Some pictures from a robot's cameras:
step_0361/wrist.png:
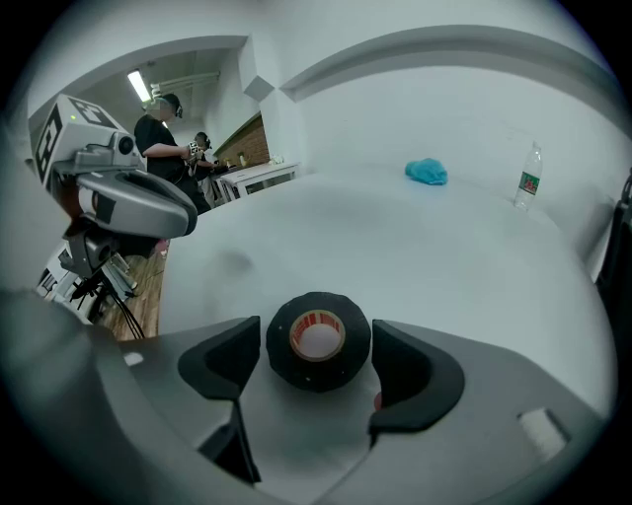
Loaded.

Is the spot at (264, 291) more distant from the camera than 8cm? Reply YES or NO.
YES.
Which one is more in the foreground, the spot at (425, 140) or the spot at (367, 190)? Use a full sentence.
When the spot at (425, 140) and the spot at (367, 190) are compared by distance to the camera, the closer is the spot at (367, 190).
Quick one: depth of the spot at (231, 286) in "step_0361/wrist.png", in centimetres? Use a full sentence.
The photo places the spot at (231, 286) in "step_0361/wrist.png" at a depth of 17.0cm.
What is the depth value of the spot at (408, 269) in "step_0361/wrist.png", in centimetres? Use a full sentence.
The camera sees the spot at (408, 269) in "step_0361/wrist.png" at a depth of 15.6cm.
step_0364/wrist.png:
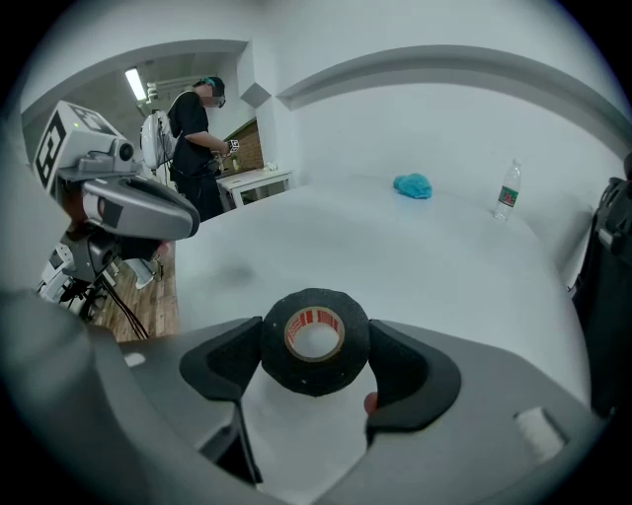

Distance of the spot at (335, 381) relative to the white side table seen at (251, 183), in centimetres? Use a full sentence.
The estimated distance from the spot at (335, 381) to the white side table seen at (251, 183) is 120.9cm.
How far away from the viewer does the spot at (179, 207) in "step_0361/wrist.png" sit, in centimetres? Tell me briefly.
The spot at (179, 207) in "step_0361/wrist.png" is at a depth of 8.9cm.
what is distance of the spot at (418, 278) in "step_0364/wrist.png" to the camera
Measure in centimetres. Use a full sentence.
The spot at (418, 278) in "step_0364/wrist.png" lies at roughly 19.5cm from the camera.
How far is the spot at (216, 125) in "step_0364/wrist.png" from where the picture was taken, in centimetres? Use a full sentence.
From where the picture was taken, the spot at (216, 125) in "step_0364/wrist.png" is about 234.3cm away.
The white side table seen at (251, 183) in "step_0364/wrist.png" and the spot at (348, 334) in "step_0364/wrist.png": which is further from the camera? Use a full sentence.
Seen from the camera, of the white side table seen at (251, 183) in "step_0364/wrist.png" and the spot at (348, 334) in "step_0364/wrist.png" the further one is the white side table seen at (251, 183) in "step_0364/wrist.png".
